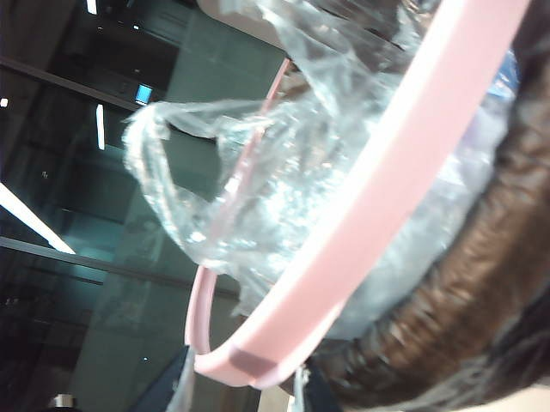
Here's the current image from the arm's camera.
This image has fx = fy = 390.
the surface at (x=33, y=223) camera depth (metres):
2.65
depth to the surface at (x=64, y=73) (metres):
2.78
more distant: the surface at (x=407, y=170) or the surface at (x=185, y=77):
surface at (x=185, y=77)
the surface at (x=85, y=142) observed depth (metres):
2.82
